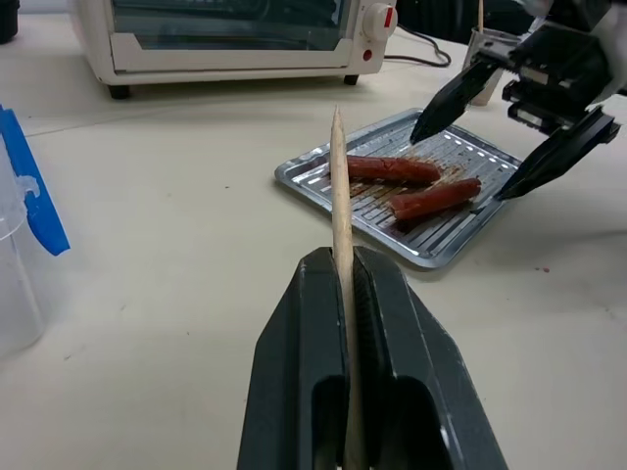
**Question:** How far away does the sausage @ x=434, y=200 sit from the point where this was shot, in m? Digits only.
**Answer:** 0.275

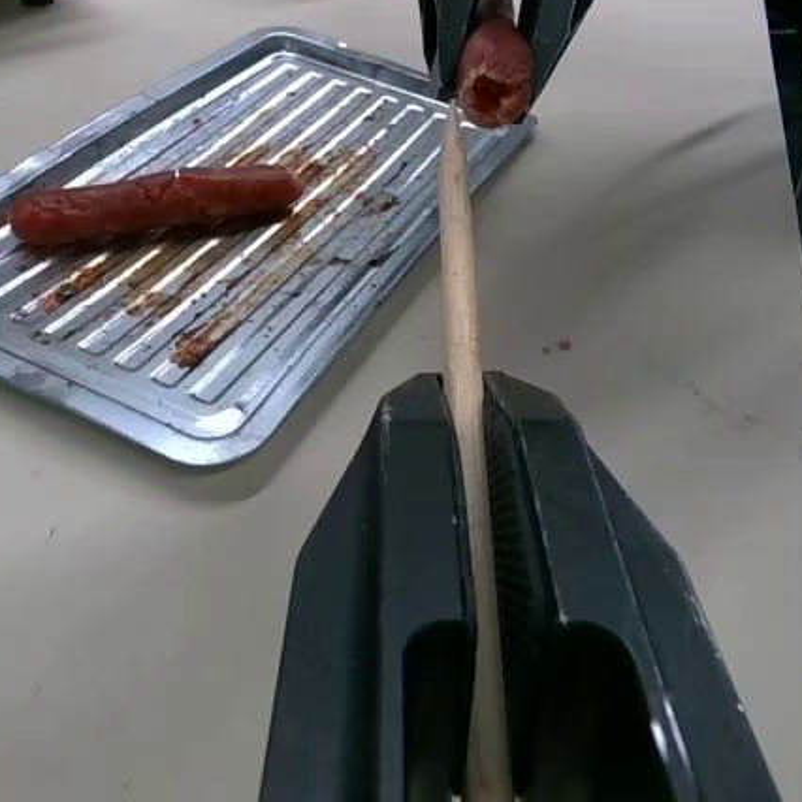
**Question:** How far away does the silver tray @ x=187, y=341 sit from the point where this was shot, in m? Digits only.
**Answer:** 0.220

